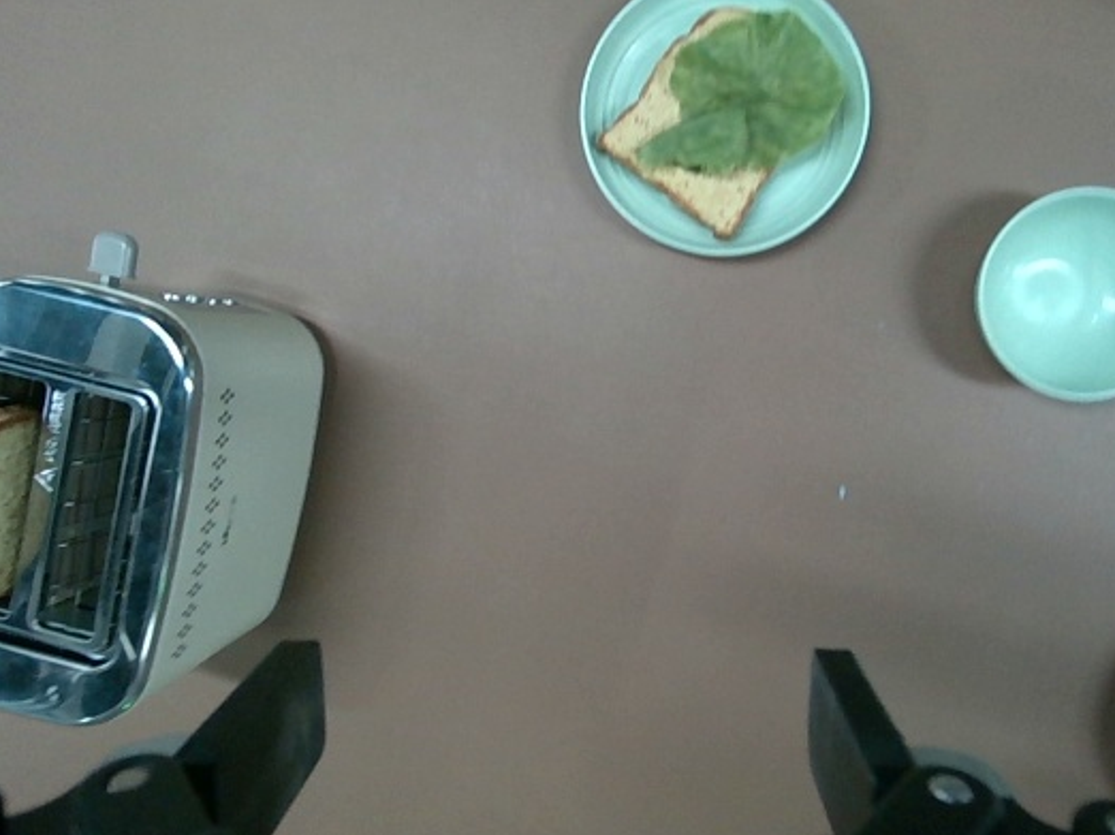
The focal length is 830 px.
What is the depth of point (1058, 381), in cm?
56.3
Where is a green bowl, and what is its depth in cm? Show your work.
Pixel: (1090, 276)
Endpoints: (1086, 186), (1086, 400)
Size in the image = 400 - 186 = 214 px
Physical size ≈ 14.2 cm
Depth = focal length × physical size / size in the image = 830 × 14.2 / 214 = 55.1 cm
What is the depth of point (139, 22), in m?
0.628
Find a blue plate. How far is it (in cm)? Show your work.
Pixel: (810, 180)
Endpoints: (582, 111), (870, 111)
Size in the image = 870 - 582 = 288 px
Physical size ≈ 20.1 cm
Depth = focal length × physical size / size in the image = 830 × 20.1 / 288 = 57.9 cm
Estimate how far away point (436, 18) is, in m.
0.609
